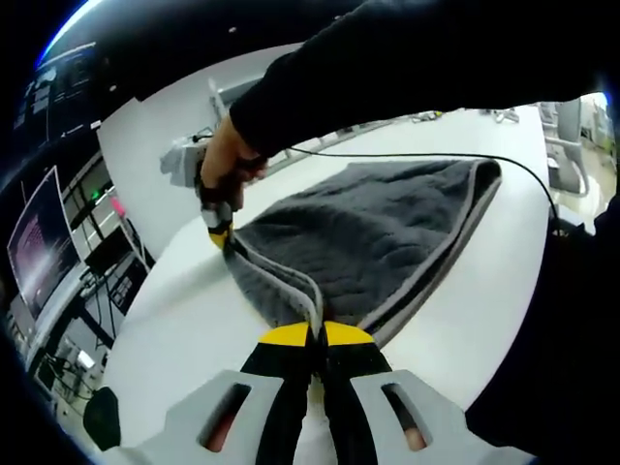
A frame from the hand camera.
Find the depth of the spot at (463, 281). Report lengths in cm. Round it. 11cm
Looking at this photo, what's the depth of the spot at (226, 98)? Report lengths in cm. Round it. 196cm
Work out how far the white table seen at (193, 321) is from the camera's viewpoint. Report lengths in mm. 187mm
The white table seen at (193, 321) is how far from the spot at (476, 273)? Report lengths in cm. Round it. 27cm
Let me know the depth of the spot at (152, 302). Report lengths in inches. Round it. 11in
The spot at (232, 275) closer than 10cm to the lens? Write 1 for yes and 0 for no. 0
